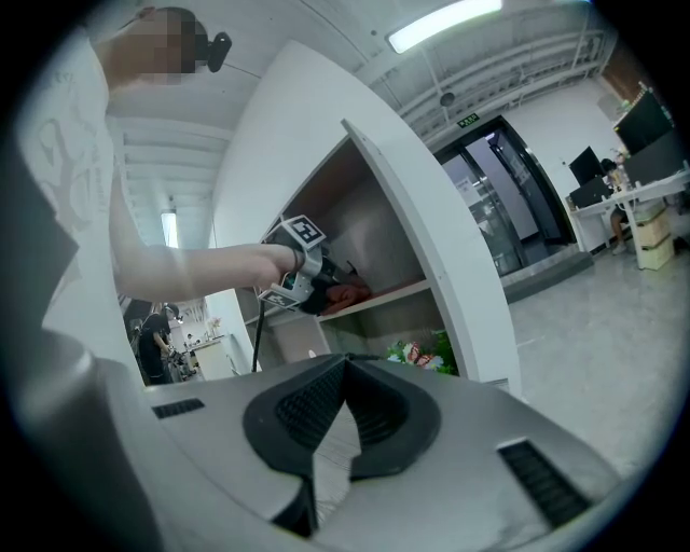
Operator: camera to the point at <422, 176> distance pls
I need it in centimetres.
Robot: 30.0
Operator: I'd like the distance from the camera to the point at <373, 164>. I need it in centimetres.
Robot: 22.5
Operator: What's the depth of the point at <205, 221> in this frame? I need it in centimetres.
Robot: 198.6
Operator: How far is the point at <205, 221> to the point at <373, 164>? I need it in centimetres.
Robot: 289.5
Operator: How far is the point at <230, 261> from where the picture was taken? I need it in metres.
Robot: 0.197
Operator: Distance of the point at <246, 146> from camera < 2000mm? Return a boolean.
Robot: True
